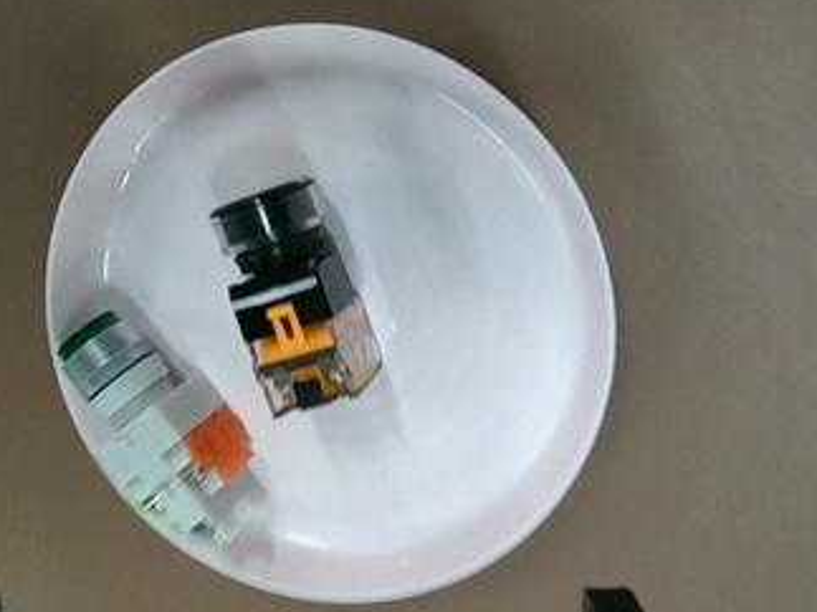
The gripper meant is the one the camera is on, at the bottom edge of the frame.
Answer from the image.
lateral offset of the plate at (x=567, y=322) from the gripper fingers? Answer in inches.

3.0 in to the right

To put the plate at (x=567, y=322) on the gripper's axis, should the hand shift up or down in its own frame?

Up

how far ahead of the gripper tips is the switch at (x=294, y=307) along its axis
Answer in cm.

12.7 cm

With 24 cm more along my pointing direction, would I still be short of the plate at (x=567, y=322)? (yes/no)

No

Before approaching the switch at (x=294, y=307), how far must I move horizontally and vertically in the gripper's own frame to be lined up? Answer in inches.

0.2 in to the left, then 1.1 in up

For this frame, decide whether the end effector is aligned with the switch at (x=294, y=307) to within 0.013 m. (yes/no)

No

